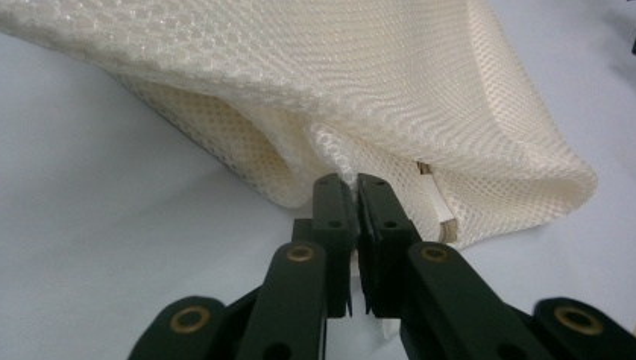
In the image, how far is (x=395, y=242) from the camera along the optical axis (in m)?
0.075

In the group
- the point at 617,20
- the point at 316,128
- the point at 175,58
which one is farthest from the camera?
the point at 617,20

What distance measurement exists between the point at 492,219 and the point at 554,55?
0.207 meters

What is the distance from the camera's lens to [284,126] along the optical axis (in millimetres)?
114

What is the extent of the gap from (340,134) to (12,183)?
12.4cm

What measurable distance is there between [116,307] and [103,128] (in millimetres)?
76

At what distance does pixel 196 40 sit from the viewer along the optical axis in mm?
85

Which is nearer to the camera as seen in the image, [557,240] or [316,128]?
[316,128]

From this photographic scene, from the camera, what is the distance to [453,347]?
5.0 centimetres

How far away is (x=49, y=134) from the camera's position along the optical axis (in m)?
0.134

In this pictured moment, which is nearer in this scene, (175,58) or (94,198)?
(175,58)

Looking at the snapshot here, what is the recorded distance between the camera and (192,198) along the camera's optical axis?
144mm

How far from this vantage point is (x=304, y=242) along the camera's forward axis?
7.5 cm

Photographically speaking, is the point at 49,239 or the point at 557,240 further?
the point at 557,240

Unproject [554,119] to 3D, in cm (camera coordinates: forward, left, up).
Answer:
(24.7, -17.8, 4.6)

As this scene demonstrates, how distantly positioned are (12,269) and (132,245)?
36 mm

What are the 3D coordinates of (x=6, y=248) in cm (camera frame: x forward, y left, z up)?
(11.4, 10.9, -2.4)

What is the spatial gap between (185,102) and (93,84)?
6.2 cm

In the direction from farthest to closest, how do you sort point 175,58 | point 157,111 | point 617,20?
point 617,20, point 157,111, point 175,58

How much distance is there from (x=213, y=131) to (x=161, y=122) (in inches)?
1.77

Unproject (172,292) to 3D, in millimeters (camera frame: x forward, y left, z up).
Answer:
(125, 56, -43)

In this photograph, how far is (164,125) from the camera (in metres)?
0.154

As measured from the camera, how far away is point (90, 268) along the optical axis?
0.395ft
